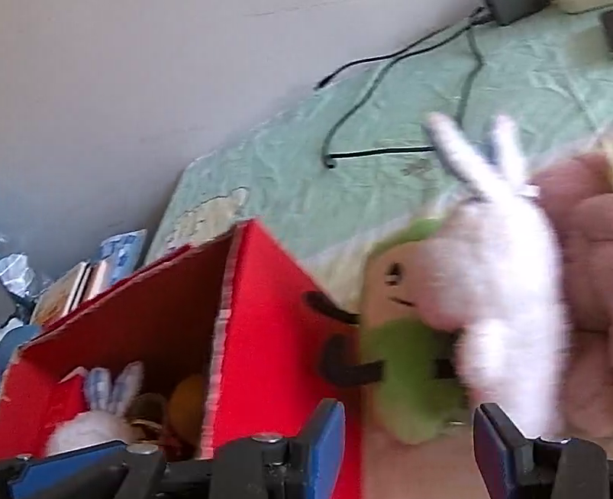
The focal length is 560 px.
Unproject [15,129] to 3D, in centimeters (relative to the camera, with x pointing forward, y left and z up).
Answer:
(84.5, 48.9, 19.7)

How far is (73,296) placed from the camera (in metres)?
0.792

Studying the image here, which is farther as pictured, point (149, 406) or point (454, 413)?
point (149, 406)

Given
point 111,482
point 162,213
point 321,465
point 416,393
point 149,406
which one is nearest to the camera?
point 111,482

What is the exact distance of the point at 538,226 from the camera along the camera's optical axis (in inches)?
10.02

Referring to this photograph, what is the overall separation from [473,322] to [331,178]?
35.6cm

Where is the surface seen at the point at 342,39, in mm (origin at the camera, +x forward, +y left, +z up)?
(686, -38, 264)

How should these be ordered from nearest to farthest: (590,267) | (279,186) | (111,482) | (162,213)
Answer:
(111,482)
(590,267)
(279,186)
(162,213)

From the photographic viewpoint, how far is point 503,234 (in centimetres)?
24.5

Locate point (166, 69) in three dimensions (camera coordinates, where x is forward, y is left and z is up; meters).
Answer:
(0.749, 0.199, 0.245)

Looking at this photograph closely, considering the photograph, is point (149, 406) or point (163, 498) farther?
point (149, 406)

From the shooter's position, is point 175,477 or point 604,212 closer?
point 175,477

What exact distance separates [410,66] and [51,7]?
0.501 m

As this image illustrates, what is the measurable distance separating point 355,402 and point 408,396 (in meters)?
0.075

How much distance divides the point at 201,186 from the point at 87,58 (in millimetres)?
257

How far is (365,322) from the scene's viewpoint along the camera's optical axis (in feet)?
1.077

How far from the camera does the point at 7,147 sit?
872 mm

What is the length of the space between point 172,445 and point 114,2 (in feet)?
1.844

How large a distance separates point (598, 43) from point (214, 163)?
1.726 feet

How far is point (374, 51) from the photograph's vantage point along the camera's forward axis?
0.690 m

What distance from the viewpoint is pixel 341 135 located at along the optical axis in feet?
2.040

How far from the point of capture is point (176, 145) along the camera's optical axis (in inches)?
33.01

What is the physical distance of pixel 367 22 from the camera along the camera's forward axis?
0.665m
